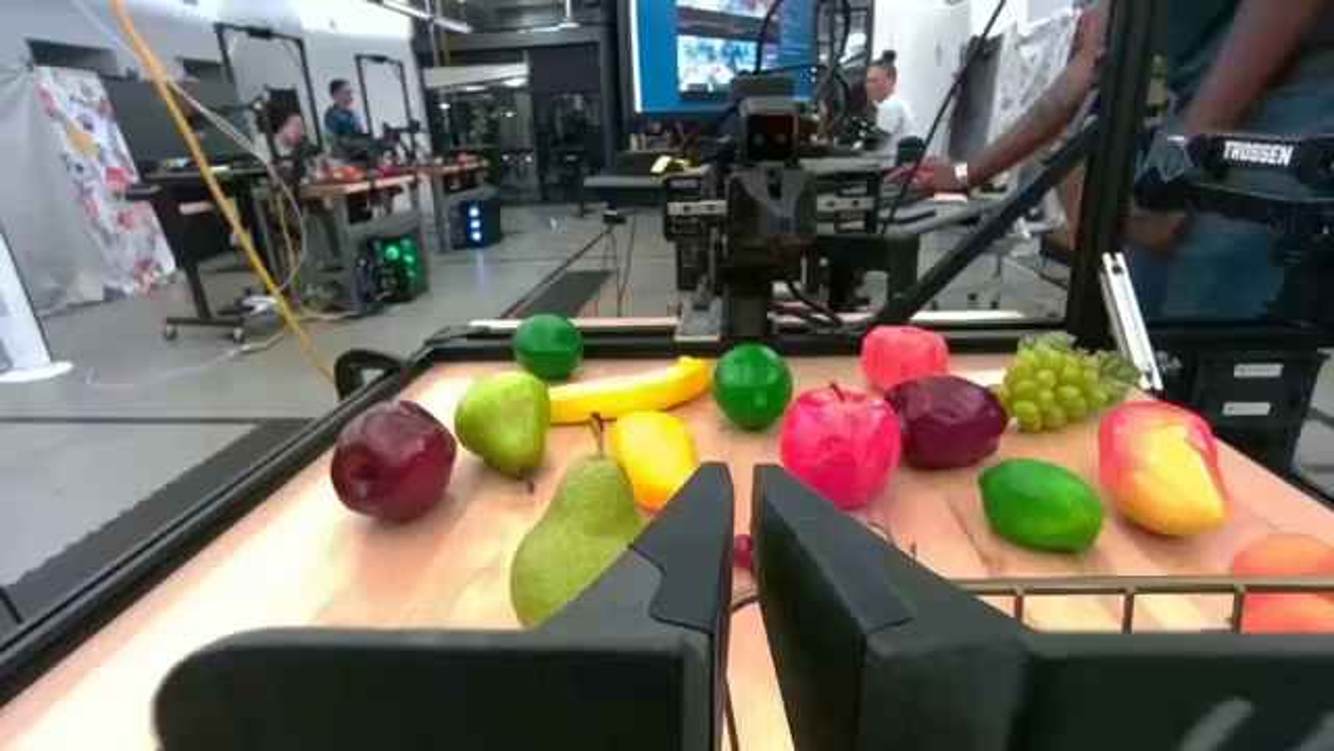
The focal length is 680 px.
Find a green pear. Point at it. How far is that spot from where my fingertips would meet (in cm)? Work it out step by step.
Where the fingertips would meet: pixel (735, 500), depth ≈ 11.0 cm
Green pear: pixel (503, 414), depth ≈ 50.1 cm
Ahead = object depth - fingertip depth = 50.1 - 11.0 = 39.1 cm
Right of the fingertips ≈ -13.6 cm
Down from the fingertips ≈ 0.5 cm
Total distance = √(ahead² + right² + down²) = √(39.1² + (-13.6)² + 0.5²) = 41.4 cm
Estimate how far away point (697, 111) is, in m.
1.499
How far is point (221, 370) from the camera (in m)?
3.428
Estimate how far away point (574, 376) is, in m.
0.717
